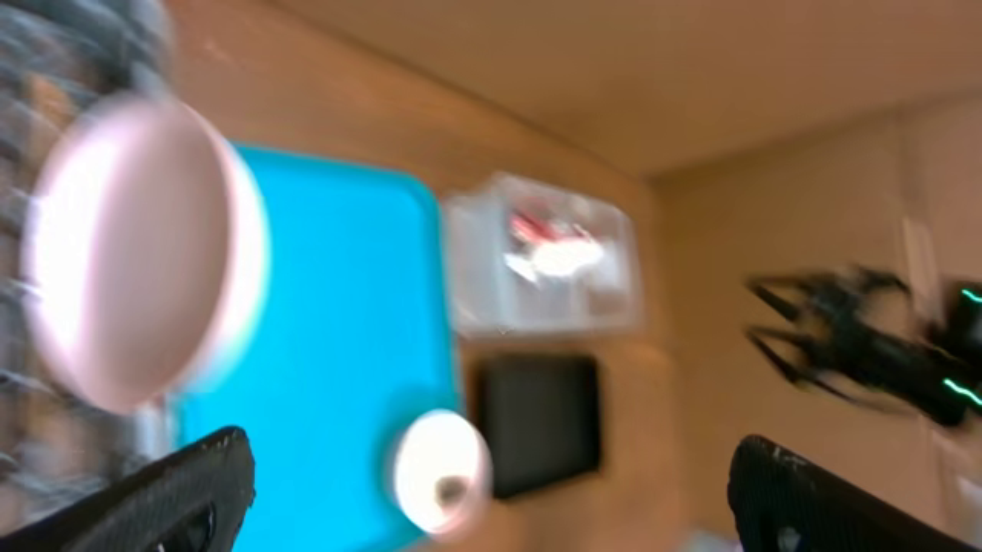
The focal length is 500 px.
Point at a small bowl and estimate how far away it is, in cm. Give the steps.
Pixel: (441, 471)
Edge pixels: (411, 521), (474, 427)
Span in pixels = sqrt((474 - 411)^2 + (521 - 427)^2) = 113 px
Real span: about 11.9 cm
Distance from the camera = focal length * real span / span in pixels = 500 * 11.9 / 113 = 52.7 cm
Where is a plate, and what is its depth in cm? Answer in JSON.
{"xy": [146, 252], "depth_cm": 30.6}
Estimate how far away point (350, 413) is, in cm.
51.6
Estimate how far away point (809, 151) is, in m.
1.011
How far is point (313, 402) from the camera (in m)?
0.488
